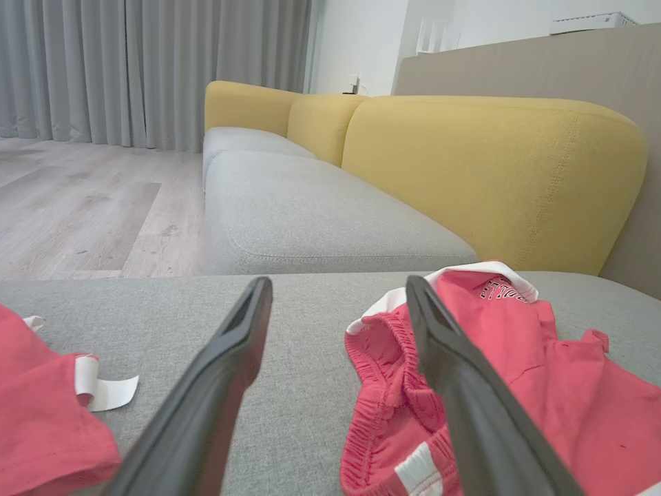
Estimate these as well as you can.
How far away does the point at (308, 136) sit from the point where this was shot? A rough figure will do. Roughly 209 cm
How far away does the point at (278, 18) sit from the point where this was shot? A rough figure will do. Roughly 317 cm
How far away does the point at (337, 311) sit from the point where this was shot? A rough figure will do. Roughly 34 cm
